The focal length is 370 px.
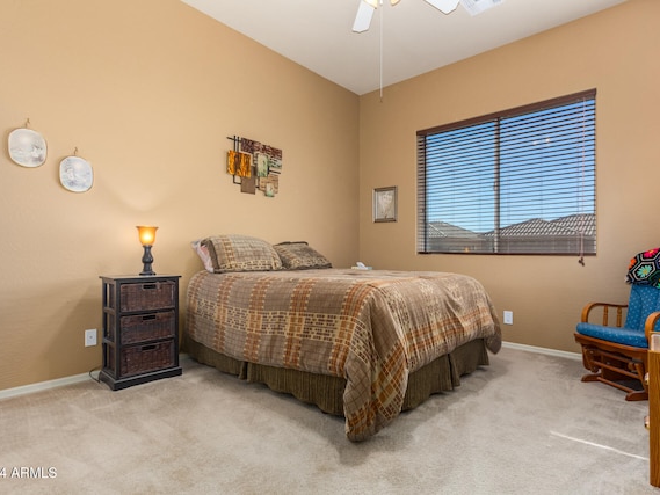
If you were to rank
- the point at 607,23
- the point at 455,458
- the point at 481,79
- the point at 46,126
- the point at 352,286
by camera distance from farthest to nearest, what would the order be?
the point at 481,79 > the point at 607,23 > the point at 46,126 > the point at 352,286 > the point at 455,458

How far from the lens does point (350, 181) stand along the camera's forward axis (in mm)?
4902

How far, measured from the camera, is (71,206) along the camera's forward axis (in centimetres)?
269

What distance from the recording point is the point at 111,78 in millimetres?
2868

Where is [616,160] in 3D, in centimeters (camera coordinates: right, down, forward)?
(242, -73, 302)

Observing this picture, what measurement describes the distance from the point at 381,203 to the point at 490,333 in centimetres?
239

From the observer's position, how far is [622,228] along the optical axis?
9.79ft

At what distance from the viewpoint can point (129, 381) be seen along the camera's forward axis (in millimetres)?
2534

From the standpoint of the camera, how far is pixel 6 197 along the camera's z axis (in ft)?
7.99

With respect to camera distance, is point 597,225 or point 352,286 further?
point 597,225

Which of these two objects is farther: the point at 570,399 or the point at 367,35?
the point at 367,35

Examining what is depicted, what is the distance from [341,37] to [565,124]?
7.52ft

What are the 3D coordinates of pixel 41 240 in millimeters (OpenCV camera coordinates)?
(-1931, -46, 2564)

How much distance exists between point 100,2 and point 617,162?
426 centimetres

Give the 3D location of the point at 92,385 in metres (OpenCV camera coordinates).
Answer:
(-1.63, 0.95, 2.61)

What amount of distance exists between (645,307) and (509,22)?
2697mm

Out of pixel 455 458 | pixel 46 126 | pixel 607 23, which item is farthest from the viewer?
pixel 607 23

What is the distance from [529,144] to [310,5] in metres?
2.43

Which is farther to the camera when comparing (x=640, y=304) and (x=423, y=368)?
(x=640, y=304)

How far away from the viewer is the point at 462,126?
4.03m

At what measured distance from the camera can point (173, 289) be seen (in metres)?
2.81

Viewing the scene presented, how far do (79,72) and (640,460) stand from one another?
13.1 ft

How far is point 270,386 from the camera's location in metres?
2.42
